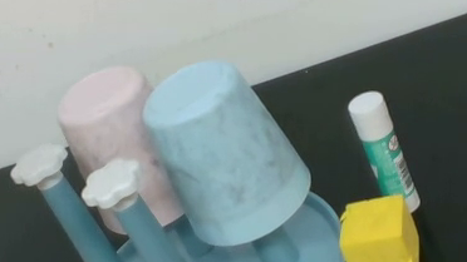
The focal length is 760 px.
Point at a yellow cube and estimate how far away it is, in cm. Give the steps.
Location: (377, 233)
Endpoints: (340, 247), (417, 235)
Size in pixels = sqrt((417 - 340)**2 + (247 - 235)**2) = 78 px
Physical size ~ 3.9 cm
Depth = focal length * physical size / size in pixels = 760 * 3.9 / 78 = 38.0 cm
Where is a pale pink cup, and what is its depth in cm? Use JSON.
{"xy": [104, 129], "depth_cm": 36.5}
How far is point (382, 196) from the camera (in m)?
0.416
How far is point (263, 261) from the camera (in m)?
0.405
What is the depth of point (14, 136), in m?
0.619
